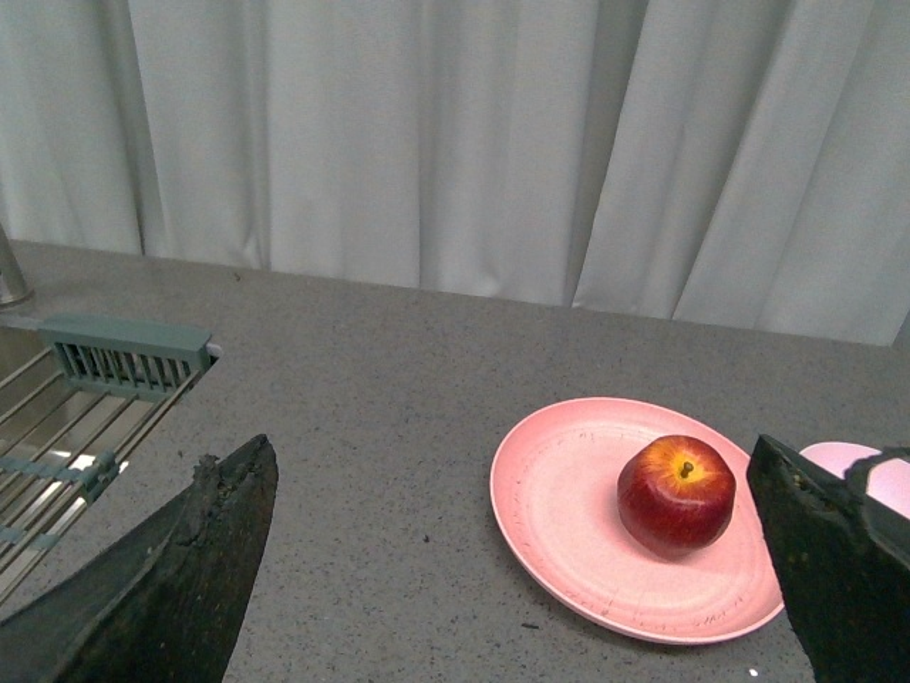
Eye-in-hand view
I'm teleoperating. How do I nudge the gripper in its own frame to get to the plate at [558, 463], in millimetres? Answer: Right 80 millimetres / down 261 millimetres / forward 294 millimetres.
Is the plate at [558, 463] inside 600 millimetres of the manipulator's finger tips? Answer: Yes.
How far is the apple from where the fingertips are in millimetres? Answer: 321 millimetres.
